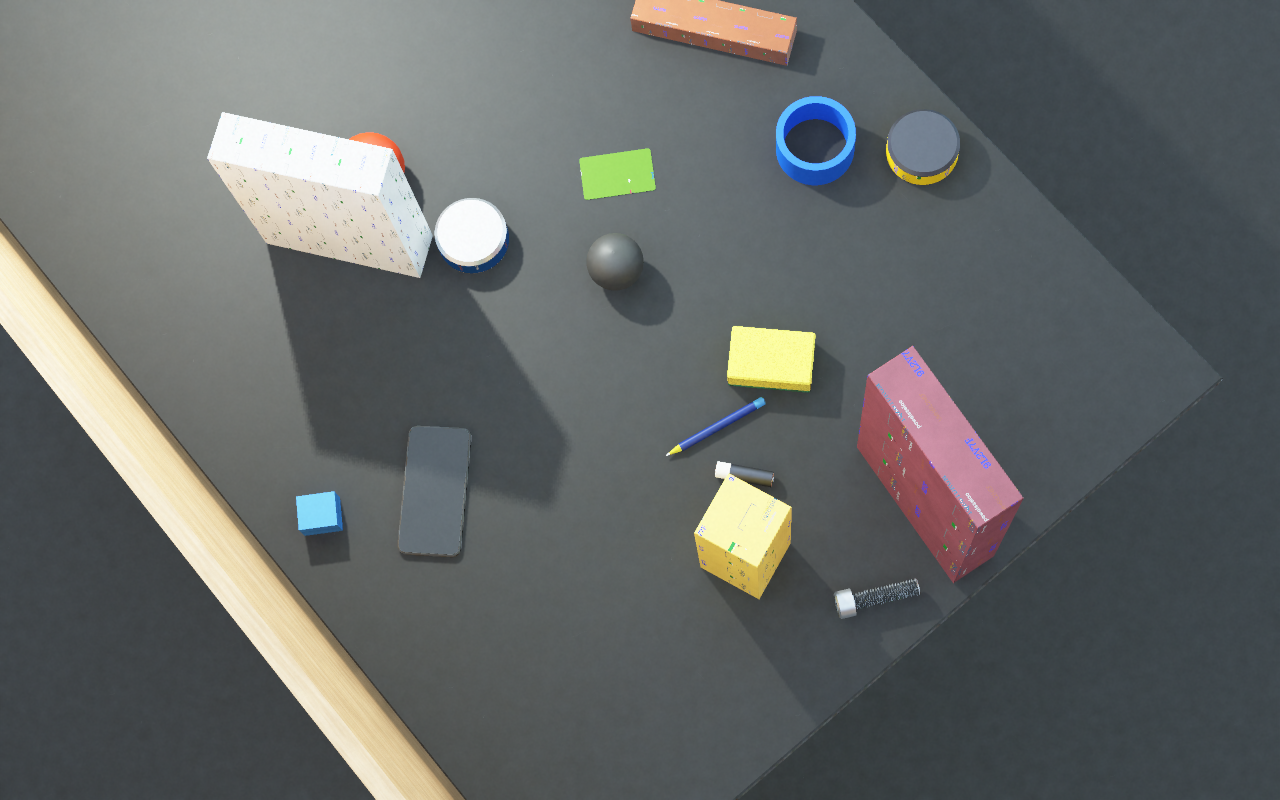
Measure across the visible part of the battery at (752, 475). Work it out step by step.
Physical size ≈ 6.6 cm
Endpoints: (716, 469), (773, 479)
Size in the image = sqrt((773 - 716)^2 + (479 - 469)^2) = 58 px
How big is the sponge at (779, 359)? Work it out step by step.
Physical size ≈ 9.6 cm
Endpoints: (729, 355), (812, 362)
Size in the image = sqrt((812 - 729)^2 + (362 - 355)^2) = 83 px
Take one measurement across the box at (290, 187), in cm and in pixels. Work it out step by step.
Physical size ≈ 24.6 cm
Endpoints: (216, 171), (423, 217)
Size in the image = sqrt((423 - 216)^2 + (217 - 171)^2) = 212 px
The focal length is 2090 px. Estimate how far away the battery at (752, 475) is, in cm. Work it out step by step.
Distance = focal length * physical size / size in the image = 2090 * 6.6 / 58 = 237.8 cm
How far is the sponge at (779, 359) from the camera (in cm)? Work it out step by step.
Distance = focal length * physical size / size in the image = 2090 * 9.6 / 83 = 241.7 cm
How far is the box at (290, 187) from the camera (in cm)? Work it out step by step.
Distance = focal length * physical size / size in the image = 2090 * 24.6 / 212 = 242.5 cm
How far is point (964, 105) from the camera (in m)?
3.433
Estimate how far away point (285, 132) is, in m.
2.246
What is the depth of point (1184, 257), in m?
3.340
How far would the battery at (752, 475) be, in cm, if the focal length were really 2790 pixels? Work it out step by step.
Distance = focal length * physical size / size in the image = 2790 * 6.6 / 58 = 317.5 cm
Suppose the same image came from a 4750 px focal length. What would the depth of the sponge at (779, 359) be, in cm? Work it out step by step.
Distance = focal length * physical size / size in the image = 4750 * 9.6 / 83 = 549.4 cm
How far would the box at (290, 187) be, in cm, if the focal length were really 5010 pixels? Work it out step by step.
Distance = focal length * physical size / size in the image = 5010 * 24.6 / 212 = 581.3 cm
